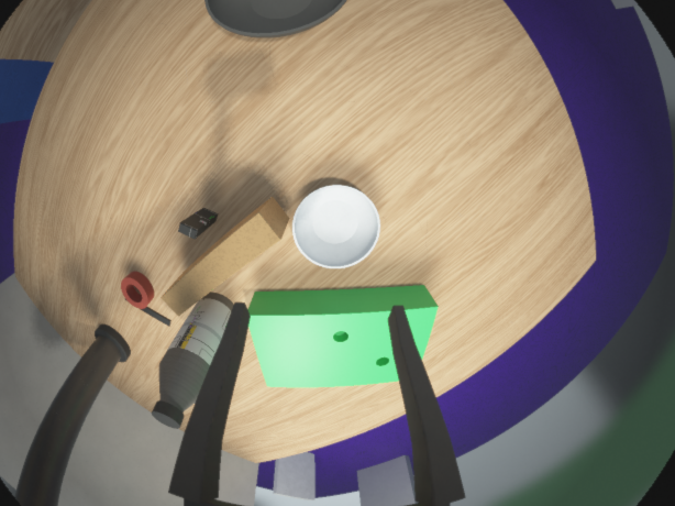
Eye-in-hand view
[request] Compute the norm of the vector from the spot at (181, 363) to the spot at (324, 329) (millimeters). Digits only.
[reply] 157
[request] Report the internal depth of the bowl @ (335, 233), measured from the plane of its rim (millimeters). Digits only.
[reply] 23
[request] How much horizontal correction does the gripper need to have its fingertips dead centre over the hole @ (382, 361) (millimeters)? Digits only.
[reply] 198
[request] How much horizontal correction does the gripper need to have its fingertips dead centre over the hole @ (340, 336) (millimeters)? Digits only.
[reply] 132
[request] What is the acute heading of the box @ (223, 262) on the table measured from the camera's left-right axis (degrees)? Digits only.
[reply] 34
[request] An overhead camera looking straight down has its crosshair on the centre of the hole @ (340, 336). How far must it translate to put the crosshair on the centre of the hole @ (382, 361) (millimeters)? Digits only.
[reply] 76
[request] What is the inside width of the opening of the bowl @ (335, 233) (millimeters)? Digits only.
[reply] 83
